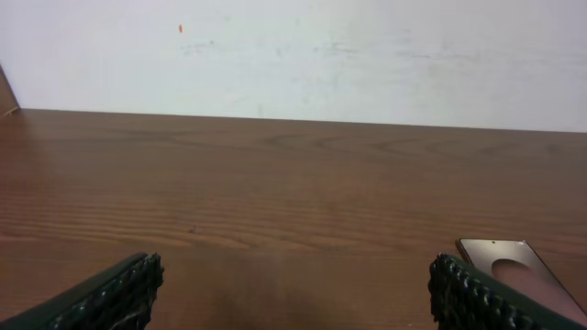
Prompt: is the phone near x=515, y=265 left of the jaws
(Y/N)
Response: N.

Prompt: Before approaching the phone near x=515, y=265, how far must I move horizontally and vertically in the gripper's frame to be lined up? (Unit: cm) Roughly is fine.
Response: right: 23, down: 16

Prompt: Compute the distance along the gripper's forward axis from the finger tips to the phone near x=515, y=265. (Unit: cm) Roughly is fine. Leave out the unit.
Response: 17

